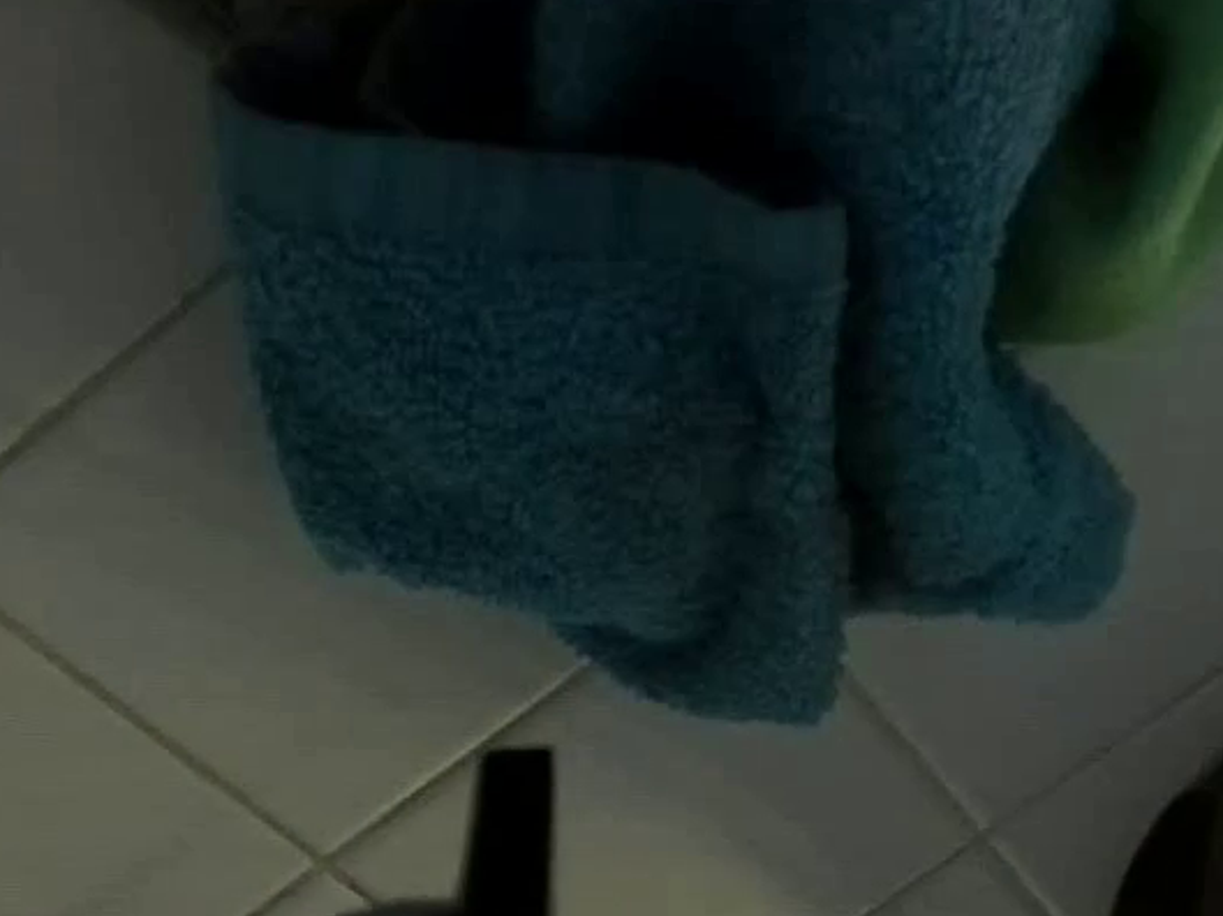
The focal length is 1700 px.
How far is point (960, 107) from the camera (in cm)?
22.9
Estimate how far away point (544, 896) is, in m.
0.134
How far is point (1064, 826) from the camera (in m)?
0.418
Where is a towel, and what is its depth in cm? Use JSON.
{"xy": [579, 392], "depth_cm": 25.9}
